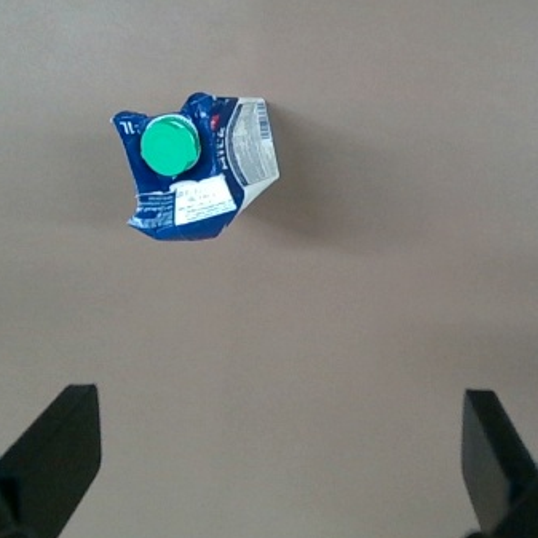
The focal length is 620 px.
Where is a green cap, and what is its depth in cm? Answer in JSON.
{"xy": [170, 141], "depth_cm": 33.9}
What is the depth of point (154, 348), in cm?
56.5
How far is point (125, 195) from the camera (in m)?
0.549
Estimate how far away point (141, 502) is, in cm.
58.3
